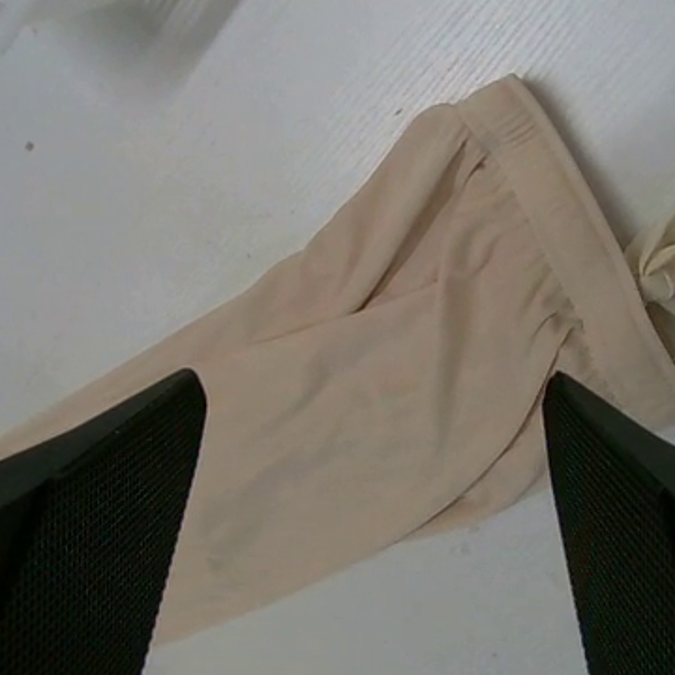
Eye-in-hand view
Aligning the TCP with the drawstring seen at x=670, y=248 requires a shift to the right.
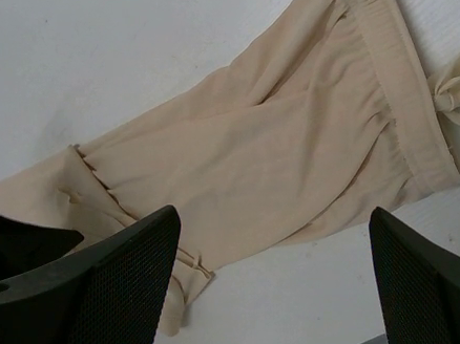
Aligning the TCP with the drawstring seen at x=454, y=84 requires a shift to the right.
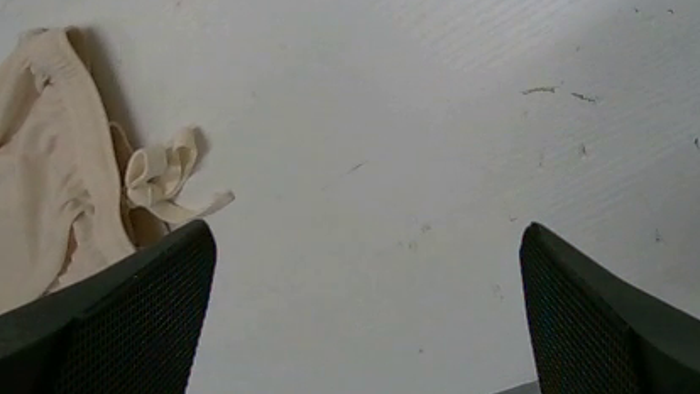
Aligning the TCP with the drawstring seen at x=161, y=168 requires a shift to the left.
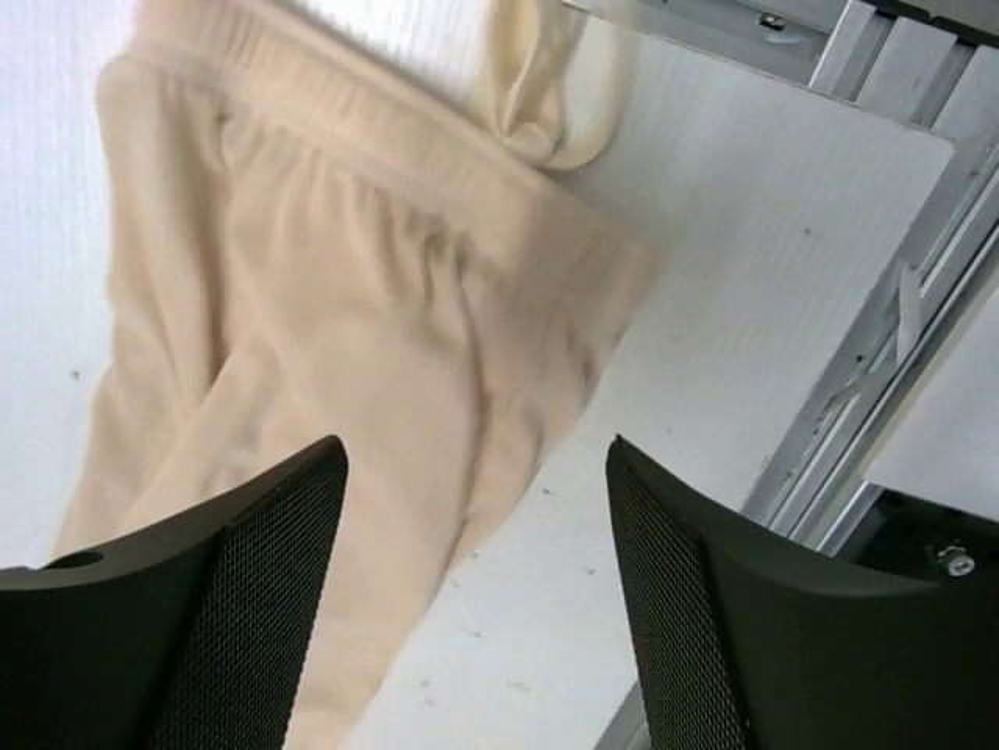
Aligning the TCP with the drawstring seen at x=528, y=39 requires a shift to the right.
